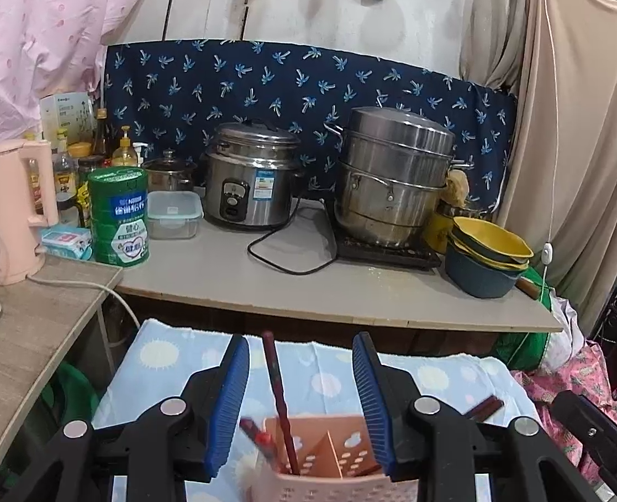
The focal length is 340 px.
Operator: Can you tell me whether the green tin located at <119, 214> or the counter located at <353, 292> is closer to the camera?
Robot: the green tin
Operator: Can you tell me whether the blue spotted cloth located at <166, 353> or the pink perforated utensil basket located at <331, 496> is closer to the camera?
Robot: the pink perforated utensil basket
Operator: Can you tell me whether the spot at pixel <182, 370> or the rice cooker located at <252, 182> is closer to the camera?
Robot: the spot at pixel <182, 370>
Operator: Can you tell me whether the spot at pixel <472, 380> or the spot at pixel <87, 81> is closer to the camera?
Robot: the spot at pixel <472, 380>
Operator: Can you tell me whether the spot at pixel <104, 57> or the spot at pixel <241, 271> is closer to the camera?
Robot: the spot at pixel <241, 271>
